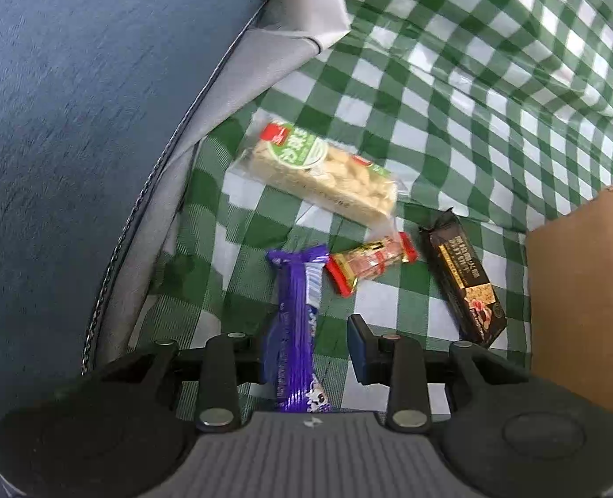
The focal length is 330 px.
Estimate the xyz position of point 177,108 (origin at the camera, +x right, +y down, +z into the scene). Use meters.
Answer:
(-0.079, -0.086, 0.178)

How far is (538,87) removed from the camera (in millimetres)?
332

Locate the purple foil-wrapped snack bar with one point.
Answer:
[296, 323]

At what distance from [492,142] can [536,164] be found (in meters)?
0.082

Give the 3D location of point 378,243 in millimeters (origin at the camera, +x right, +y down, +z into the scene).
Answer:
(50, -4, 227)

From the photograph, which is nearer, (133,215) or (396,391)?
(396,391)

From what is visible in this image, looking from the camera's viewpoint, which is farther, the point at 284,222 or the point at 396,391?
the point at 284,222

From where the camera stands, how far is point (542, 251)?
26.9 cm

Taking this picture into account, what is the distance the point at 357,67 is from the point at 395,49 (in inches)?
3.80

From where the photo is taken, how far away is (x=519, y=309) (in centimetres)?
26.6

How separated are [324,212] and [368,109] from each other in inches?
4.87

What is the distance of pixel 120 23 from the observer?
9.4 centimetres

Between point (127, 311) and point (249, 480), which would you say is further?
point (127, 311)

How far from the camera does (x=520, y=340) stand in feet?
0.828

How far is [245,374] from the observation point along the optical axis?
0.093m

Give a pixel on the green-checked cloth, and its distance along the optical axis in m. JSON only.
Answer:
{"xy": [478, 80], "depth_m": 0.357}

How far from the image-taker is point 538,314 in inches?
10.01

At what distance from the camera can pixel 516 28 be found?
0.903ft

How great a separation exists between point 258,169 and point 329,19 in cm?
15.6
